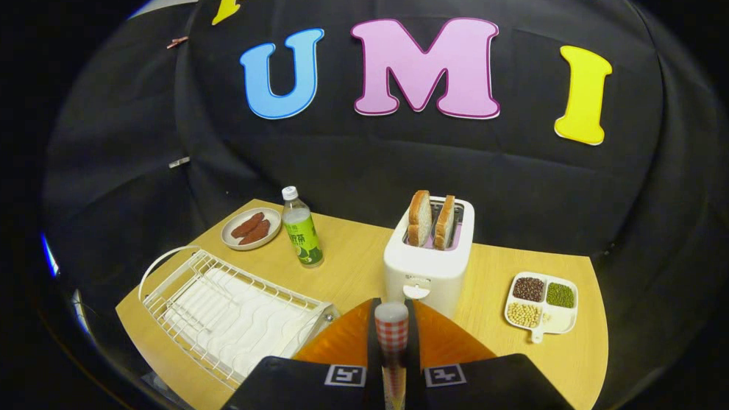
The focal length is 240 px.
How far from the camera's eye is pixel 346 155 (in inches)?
25.58

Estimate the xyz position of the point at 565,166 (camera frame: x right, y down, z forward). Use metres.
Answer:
(0.496, -0.114, 0.440)

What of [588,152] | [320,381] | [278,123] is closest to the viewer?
[320,381]

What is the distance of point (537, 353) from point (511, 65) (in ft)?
2.164

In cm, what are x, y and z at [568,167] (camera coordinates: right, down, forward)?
(50.5, -11.2, 43.8)

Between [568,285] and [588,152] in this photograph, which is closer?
[568,285]

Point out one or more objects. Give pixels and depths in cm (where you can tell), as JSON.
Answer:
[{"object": "green-labelled bottle", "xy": [301, 228], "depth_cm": 46.6}, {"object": "spoon", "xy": [391, 332]}, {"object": "white wire dish rack", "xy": [232, 314]}, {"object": "white toaster", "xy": [429, 252], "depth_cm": 31.4}, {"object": "wooden tabletop", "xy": [353, 255], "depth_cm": 55.3}]

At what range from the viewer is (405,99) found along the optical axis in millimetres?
507

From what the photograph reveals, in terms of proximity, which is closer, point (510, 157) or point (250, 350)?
point (250, 350)

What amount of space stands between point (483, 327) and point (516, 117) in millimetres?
509

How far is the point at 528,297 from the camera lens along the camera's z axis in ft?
1.104

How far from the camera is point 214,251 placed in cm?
60.1

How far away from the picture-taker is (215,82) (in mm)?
669

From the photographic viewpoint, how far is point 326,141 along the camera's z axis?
2.125 feet

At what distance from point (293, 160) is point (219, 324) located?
57.1 cm

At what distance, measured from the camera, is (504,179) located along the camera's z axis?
1.725 ft

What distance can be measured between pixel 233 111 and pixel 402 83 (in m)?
0.609

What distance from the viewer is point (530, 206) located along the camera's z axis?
0.534 m
